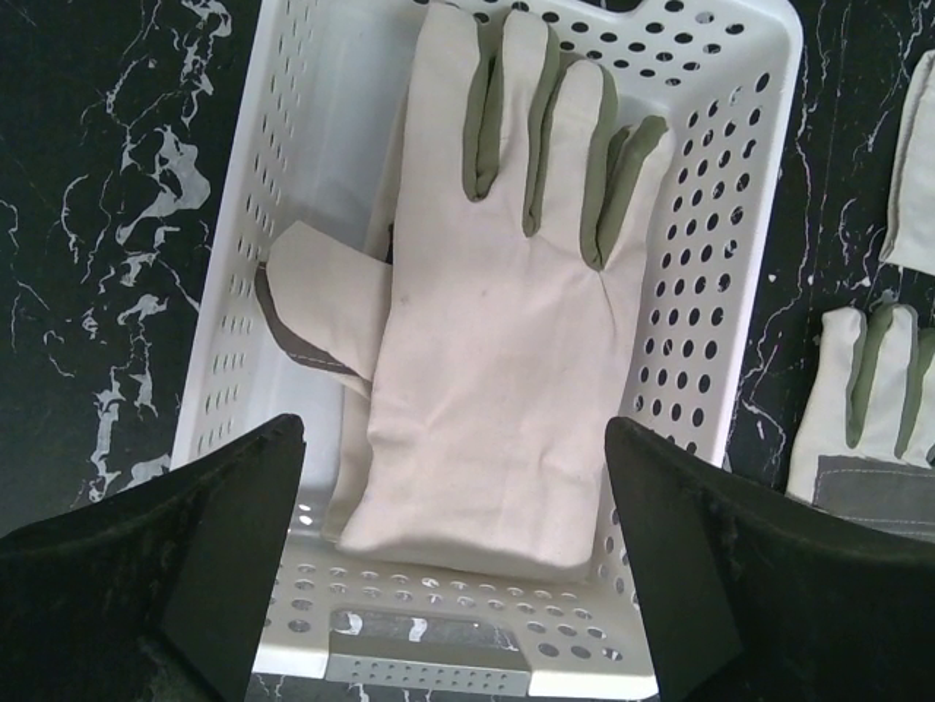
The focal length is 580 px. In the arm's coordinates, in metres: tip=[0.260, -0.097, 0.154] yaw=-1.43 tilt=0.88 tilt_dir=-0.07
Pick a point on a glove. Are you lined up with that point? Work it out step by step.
Glove: pixel (865, 439)
Where the gripper would land, going straight down: (397, 394)
Gap right in the picture: about 0.279 m
Gap up in the picture: about -0.033 m
Picture right, in the arm's axes = (cos(yaw), sin(yaw)) = (cos(-1.43), sin(-1.43)) = (0.140, -0.990)
Picture up, in the arm's axes = (-sin(yaw), cos(yaw)) = (0.990, 0.140)
Move = gap right * picture right + gap up * picture up = 0.279 * (0.140, -0.990) + (-0.033) * (0.990, 0.140) = (0.006, -0.281) m
New position = tip + move = (0.260, -0.097) + (0.006, -0.281) = (0.266, -0.378) m
Distance to move = sqrt(0.006^2 + (-0.281)^2) = 0.281 m
Lined up (within 0.02 m)? 0.281 >= 0.02, so no
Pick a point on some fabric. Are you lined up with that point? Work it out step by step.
Fabric: pixel (507, 347)
Where the gripper would land, going straight down: (397, 394)
Gap right in the picture: about 0.056 m
Gap up in the picture: about 0.021 m
Picture right, in the arm's axes = (cos(yaw), sin(yaw)) = (cos(-1.43), sin(-1.43)) = (0.140, -0.990)
Picture up, in the arm's axes = (-sin(yaw), cos(yaw)) = (0.990, 0.140)
Move = gap right * picture right + gap up * picture up = 0.056 * (0.140, -0.990) + 0.021 * (0.990, 0.140) = (0.029, -0.053) m
New position = tip + move = (0.260, -0.097) + (0.029, -0.053) = (0.289, -0.150) m
Distance to move = sqrt(0.029^2 + (-0.053)^2) = 0.060 m
Lined up (within 0.02 m)? 0.060 >= 0.02, so no
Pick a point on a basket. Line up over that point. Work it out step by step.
Basket: pixel (709, 65)
Where the gripper would land, going straight down: (397, 394)
Gap right in the picture: about 0.144 m
Gap up in the picture: about 0.155 m
Picture right, in the arm's axes = (cos(yaw), sin(yaw)) = (cos(-1.43), sin(-1.43)) = (0.140, -0.990)
Picture up, in the arm's axes = (-sin(yaw), cos(yaw)) = (0.990, 0.140)
Move = gap right * picture right + gap up * picture up = 0.144 * (0.140, -0.990) + 0.155 * (0.990, 0.140) = (0.174, -0.121) m
New position = tip + move = (0.260, -0.097) + (0.174, -0.121) = (0.434, -0.218) m
Distance to move = sqrt(0.174^2 + (-0.121)^2) = 0.212 m
Already lined up (within 0.02 m)? 0.212 >= 0.02, so no
